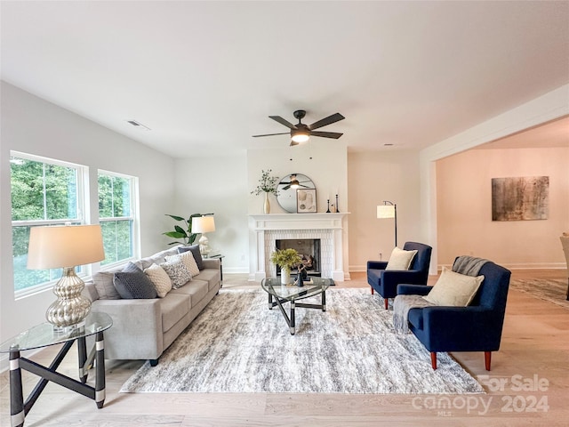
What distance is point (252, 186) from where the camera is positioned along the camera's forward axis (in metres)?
5.13

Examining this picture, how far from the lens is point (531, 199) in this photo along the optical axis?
5387mm

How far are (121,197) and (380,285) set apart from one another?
4.52 m

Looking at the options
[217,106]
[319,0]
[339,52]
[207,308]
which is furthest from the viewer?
[207,308]

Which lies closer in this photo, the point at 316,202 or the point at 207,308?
the point at 207,308

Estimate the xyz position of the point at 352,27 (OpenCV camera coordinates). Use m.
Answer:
(0.47, -1.28, 1.70)

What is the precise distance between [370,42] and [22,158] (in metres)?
3.64

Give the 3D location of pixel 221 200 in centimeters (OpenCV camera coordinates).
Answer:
(-147, -30, 581)

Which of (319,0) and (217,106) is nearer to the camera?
(319,0)

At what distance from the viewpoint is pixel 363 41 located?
1850 millimetres

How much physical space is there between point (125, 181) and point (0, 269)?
2475 mm

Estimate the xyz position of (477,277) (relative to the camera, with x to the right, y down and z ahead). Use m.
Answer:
(1.72, 0.57, 2.21)

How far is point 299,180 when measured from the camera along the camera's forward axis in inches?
199

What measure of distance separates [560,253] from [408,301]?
542 centimetres

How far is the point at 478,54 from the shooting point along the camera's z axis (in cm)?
202

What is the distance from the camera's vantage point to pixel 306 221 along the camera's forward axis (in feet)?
16.4

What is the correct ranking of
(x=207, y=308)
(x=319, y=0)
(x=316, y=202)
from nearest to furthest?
(x=319, y=0)
(x=207, y=308)
(x=316, y=202)

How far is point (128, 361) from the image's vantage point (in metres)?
2.36

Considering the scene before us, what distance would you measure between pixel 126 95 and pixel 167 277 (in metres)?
2.09

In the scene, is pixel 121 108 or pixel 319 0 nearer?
pixel 319 0

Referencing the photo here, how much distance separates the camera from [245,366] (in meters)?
2.23

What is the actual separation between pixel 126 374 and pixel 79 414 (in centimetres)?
42

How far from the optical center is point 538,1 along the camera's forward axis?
4.95 feet
